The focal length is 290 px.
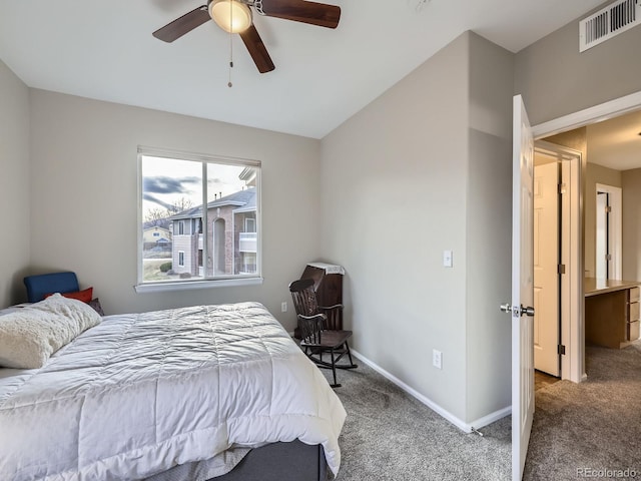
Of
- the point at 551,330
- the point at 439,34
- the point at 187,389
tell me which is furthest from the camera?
the point at 551,330

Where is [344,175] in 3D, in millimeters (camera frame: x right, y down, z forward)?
(278, -763, 3434)

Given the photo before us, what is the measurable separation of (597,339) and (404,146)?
352cm

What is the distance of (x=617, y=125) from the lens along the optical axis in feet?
9.74

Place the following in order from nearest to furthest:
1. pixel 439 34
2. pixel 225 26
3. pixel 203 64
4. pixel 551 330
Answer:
pixel 225 26 → pixel 439 34 → pixel 203 64 → pixel 551 330

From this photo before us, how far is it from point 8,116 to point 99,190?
816 mm

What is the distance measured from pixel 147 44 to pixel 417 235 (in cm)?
244

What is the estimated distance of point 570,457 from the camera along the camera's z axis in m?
1.72

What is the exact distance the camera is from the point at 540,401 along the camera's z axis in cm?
235

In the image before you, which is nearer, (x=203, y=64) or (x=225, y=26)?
(x=225, y=26)

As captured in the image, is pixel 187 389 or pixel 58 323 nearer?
pixel 187 389

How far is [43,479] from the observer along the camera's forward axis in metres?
1.03

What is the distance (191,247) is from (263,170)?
4.20 ft

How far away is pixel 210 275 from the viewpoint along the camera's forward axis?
3498mm

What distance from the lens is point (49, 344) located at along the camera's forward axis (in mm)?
1482

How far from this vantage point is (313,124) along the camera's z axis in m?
3.53

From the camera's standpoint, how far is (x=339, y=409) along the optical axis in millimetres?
1573

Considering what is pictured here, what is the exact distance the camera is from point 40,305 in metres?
1.81

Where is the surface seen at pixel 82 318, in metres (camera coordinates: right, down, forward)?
(-1.55, 0.50, 1.89)

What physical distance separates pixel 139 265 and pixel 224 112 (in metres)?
1.88

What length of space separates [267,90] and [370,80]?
94 cm

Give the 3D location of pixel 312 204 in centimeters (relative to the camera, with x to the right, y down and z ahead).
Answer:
(-10, -49, 400)

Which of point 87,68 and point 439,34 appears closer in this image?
point 439,34
